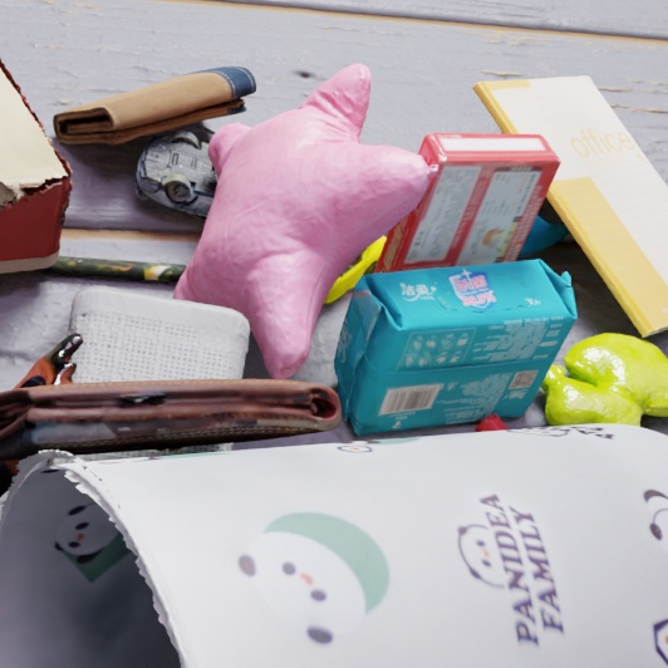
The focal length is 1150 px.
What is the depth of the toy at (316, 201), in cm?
63.9
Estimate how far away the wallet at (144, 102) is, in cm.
77.5
